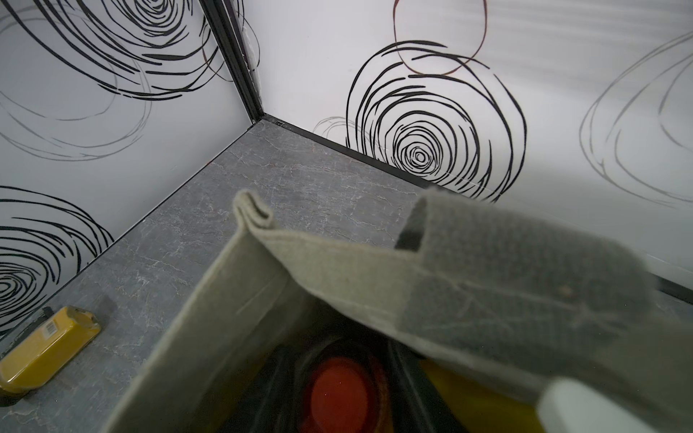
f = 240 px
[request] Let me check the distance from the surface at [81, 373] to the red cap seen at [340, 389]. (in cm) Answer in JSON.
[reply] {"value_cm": 44.2}
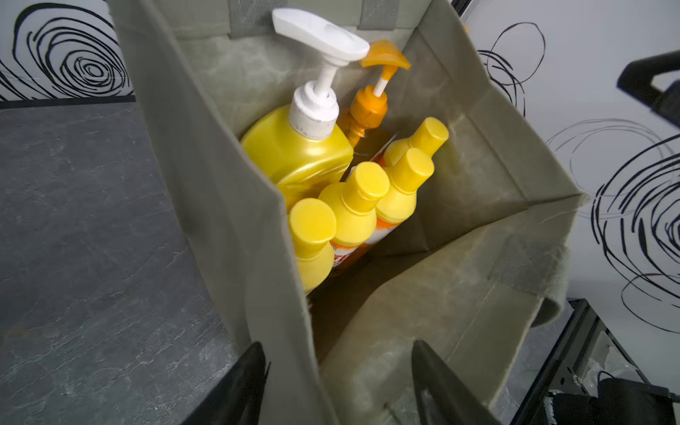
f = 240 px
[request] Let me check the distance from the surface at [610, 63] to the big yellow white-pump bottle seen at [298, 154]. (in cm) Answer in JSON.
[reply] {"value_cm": 65.1}
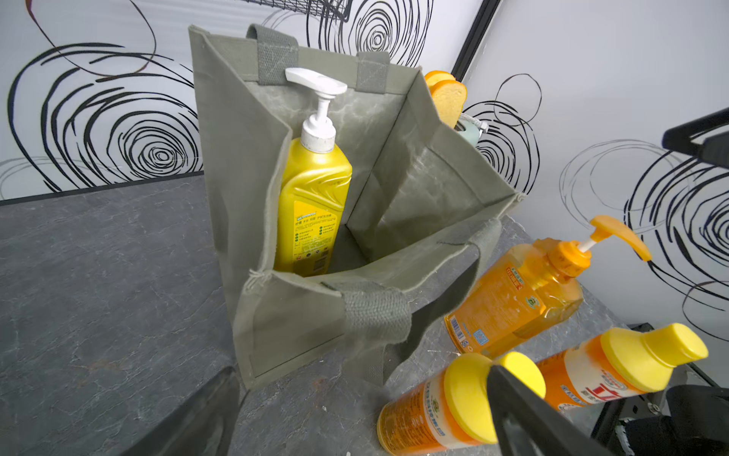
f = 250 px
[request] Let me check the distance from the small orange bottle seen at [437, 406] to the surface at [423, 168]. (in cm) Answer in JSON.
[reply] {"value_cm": 22.0}
